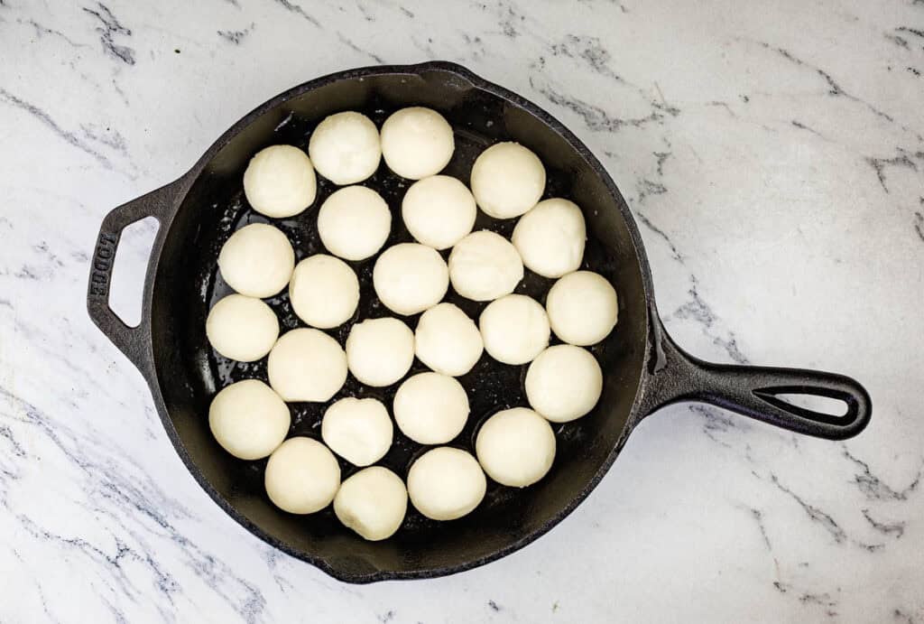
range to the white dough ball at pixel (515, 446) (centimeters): 83.6
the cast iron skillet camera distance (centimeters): 87.2
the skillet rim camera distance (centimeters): 79.2
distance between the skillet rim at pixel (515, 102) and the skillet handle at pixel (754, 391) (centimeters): 21.6
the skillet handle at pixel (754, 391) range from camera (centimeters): 76.5
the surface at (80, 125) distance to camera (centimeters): 87.4
